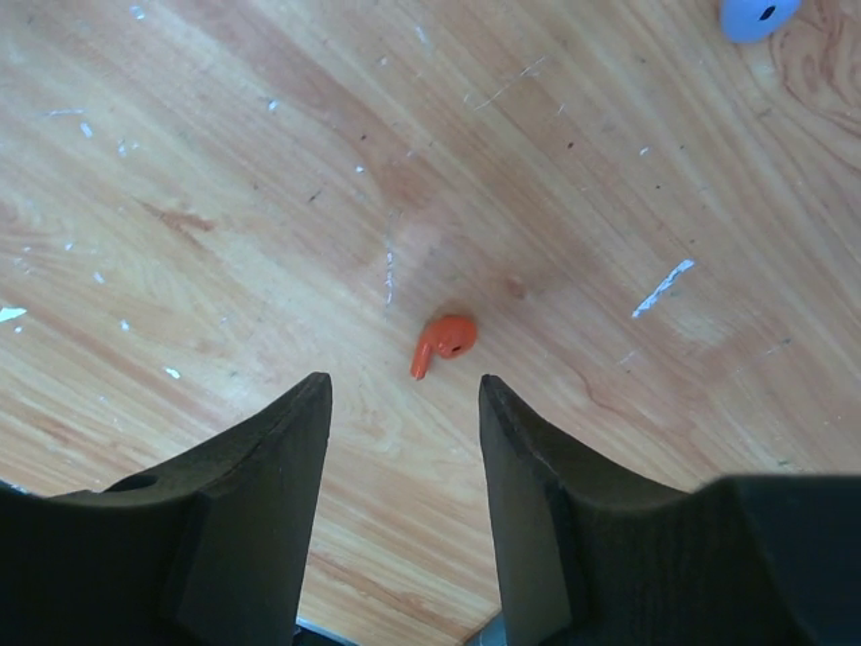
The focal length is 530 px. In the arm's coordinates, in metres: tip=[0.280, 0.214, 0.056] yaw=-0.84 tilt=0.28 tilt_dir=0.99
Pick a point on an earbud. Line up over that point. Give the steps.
Earbud: pixel (748, 20)
Going straight down, the gripper lands at: (417, 307)
Error right in the image ~ 0.078 m
Error up in the image ~ 0.090 m
Image right, in the arm's axes = (cos(yaw), sin(yaw)) = (cos(-0.84), sin(-0.84)) = (0.667, -0.745)
Image up, in the arm's axes = (-sin(yaw), cos(yaw)) = (0.745, 0.667)
Move = error right * image right + error up * image up = 0.078 * (0.667, -0.745) + 0.090 * (0.745, 0.667) = (0.119, 0.002) m
Target = tip + move = (0.280, 0.214) + (0.119, 0.002) = (0.399, 0.216) m
Length of the move = sqrt(0.119**2 + 0.002**2) = 0.119 m
Already lined up (within 0.02 m)? 0.119 >= 0.02, so no
